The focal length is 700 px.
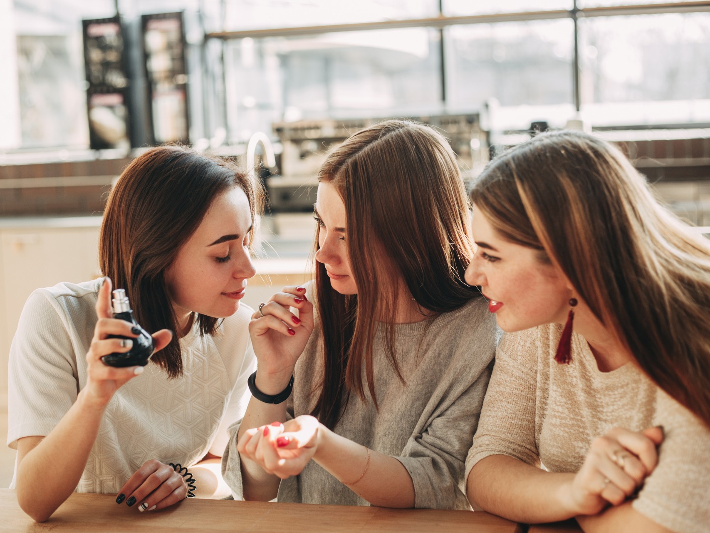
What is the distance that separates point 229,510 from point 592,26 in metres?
3.61

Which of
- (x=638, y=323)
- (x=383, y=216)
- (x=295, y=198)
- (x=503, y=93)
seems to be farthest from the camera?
(x=503, y=93)

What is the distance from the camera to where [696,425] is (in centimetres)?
83

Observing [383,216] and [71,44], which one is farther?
[71,44]

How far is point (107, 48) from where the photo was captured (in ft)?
13.8

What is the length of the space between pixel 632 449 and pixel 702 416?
91 millimetres

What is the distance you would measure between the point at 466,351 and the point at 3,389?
3.42 metres

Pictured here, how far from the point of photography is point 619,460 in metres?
0.83

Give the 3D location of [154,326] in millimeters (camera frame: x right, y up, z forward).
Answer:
(-386, -116, 1332)

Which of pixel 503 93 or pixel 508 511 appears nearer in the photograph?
pixel 508 511

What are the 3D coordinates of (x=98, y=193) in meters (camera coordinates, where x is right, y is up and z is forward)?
(-1.62, 0.46, 4.35)

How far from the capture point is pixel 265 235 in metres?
3.30

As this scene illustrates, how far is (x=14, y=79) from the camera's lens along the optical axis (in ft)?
15.0

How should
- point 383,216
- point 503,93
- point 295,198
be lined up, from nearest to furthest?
point 383,216, point 295,198, point 503,93

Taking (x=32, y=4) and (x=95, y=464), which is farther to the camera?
(x=32, y=4)

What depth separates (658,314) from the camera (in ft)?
2.86

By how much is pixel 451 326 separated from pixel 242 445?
19.2 inches

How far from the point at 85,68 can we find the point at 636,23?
10.6 ft

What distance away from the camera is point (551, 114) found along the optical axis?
4020 millimetres

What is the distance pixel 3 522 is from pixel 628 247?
0.95m

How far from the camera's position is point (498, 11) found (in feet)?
11.5

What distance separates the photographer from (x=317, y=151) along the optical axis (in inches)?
133

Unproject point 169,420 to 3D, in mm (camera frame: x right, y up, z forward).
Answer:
(-364, -301, 1354)
